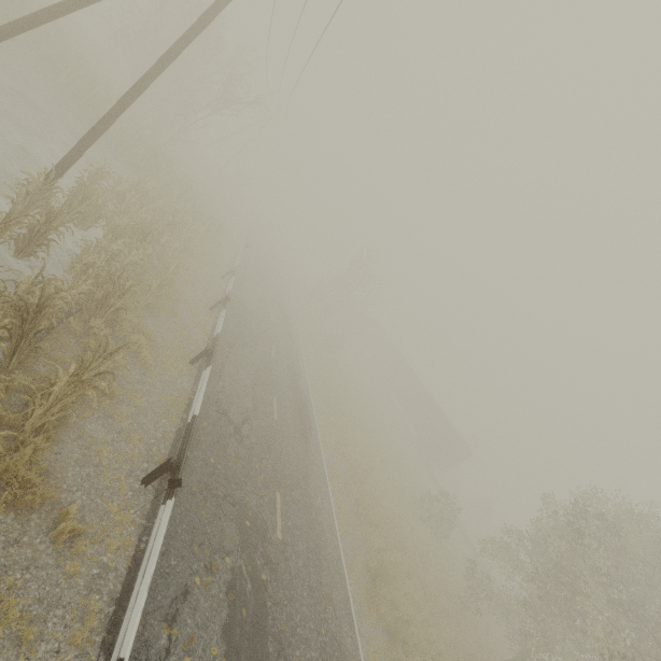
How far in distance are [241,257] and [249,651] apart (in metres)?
25.0

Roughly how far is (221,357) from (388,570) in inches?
421

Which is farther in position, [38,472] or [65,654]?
[38,472]

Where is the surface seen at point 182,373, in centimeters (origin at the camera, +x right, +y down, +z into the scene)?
(-478, 137, 1101)

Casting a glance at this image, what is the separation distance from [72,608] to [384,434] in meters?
28.6

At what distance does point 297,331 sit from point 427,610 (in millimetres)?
19362

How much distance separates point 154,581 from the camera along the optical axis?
605cm

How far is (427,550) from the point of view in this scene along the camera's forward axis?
2090 cm

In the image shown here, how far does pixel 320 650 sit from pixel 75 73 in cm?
2805

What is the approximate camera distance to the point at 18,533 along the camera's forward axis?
5.01 m

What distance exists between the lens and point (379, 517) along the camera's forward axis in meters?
16.5

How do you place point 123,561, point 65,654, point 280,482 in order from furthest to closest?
1. point 280,482
2. point 123,561
3. point 65,654

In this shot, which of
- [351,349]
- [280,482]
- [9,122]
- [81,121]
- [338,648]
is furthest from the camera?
[351,349]

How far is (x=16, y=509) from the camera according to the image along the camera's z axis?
17.0 ft

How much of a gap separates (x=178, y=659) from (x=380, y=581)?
29.1 ft

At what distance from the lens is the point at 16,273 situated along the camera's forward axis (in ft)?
27.4

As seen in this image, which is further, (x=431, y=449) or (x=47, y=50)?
(x=431, y=449)

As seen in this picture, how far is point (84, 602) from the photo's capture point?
5.10 meters

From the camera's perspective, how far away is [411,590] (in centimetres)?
1492

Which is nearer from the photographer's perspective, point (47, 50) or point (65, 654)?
point (65, 654)

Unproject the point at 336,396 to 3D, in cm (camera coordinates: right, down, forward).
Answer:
(41, 492, 2552)
